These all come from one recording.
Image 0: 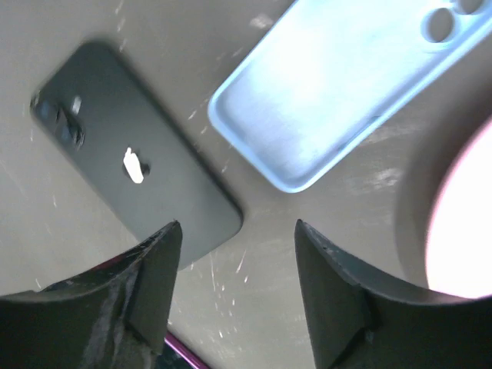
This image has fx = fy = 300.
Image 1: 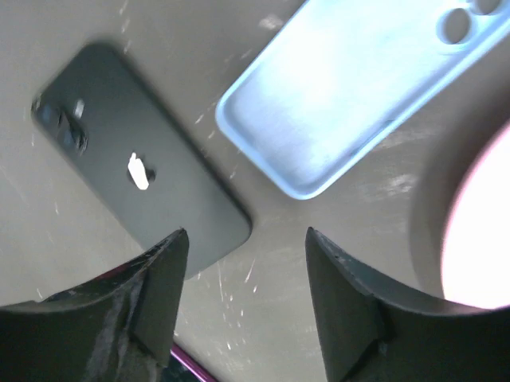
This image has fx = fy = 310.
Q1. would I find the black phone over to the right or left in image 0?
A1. left

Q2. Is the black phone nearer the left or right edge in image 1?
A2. left

